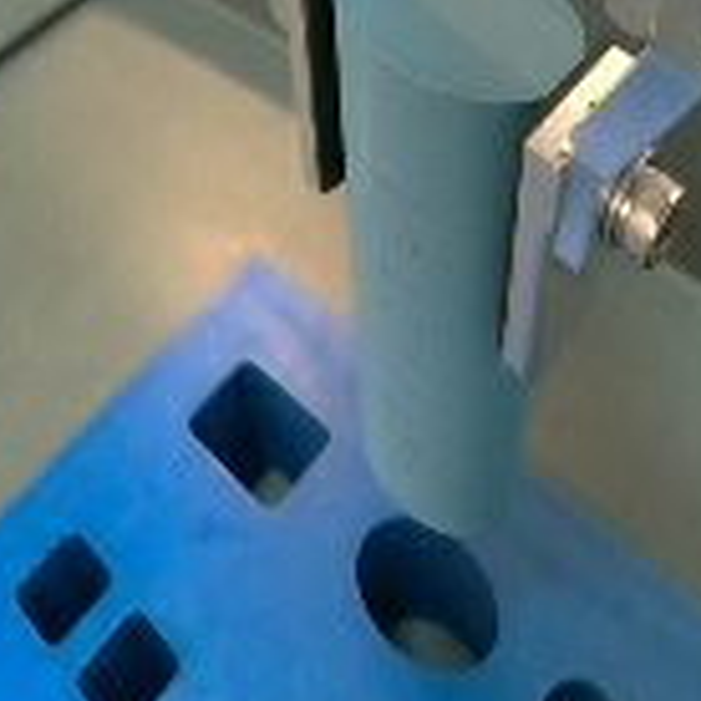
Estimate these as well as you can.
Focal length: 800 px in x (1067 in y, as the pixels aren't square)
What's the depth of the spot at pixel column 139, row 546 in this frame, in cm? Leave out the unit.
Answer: 24
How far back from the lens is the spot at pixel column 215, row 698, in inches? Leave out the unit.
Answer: 9
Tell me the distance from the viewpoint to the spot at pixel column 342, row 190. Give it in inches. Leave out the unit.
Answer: 15
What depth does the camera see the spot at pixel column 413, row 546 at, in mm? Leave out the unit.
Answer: 245
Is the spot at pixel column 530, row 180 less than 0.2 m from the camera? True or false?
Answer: true
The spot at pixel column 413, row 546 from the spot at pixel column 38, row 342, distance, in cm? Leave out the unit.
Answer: 20
